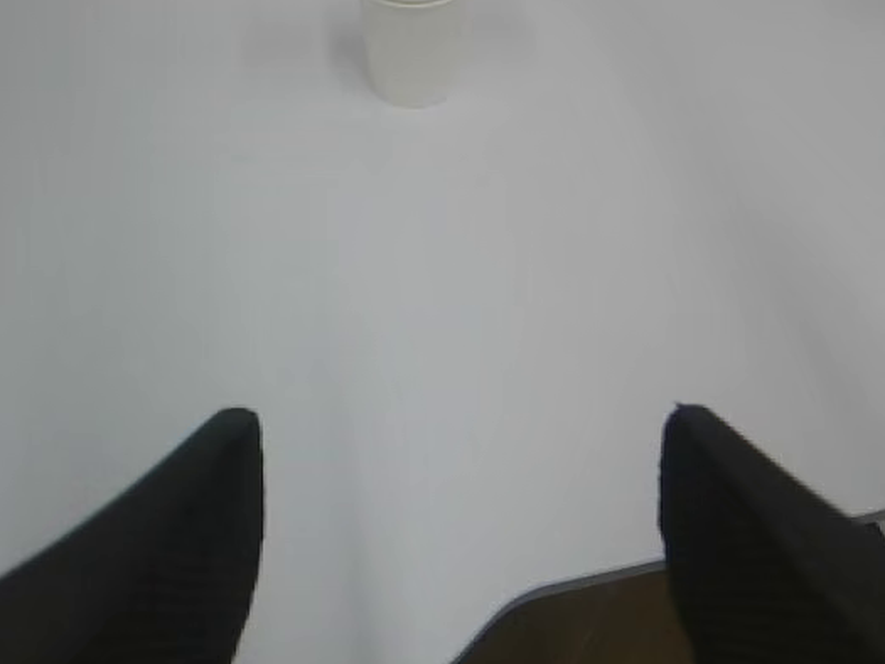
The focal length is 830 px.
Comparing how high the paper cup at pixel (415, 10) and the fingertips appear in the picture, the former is higher.
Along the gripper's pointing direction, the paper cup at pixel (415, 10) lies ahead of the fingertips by 356 mm.
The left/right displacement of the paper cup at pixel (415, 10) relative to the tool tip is 22 mm to the left.
